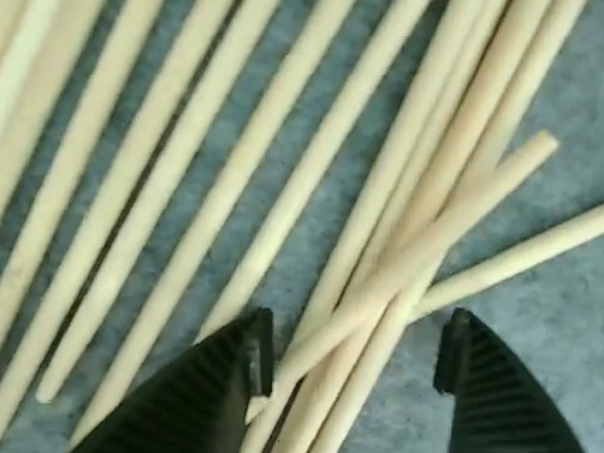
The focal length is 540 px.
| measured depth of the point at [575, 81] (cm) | 10.6 |
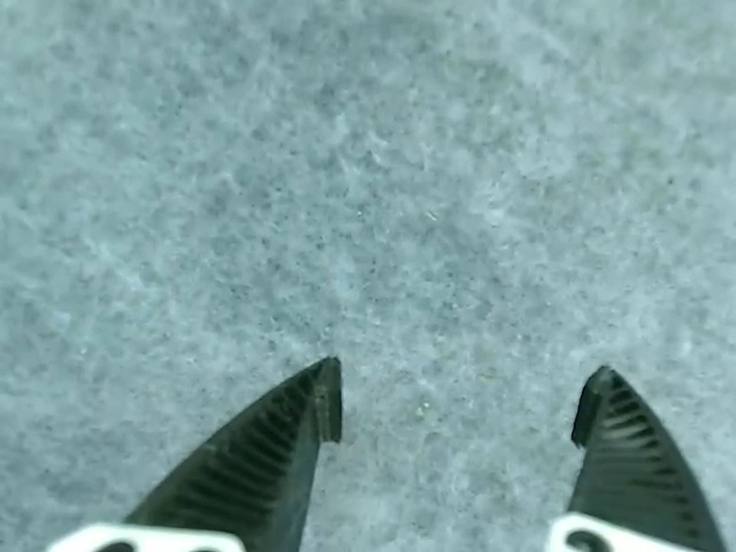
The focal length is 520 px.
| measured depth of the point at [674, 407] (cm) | 13.9 |
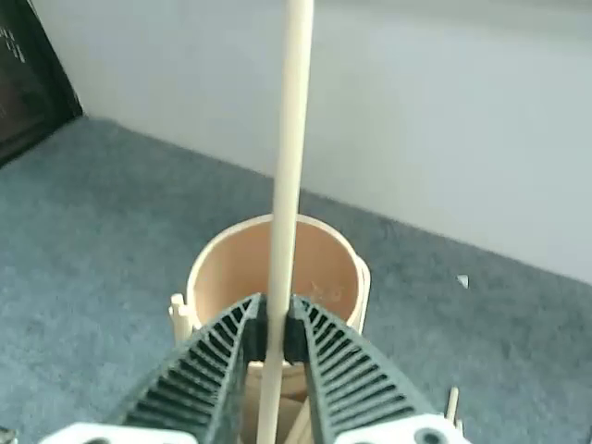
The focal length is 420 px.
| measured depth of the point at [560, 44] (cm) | 25.7 |
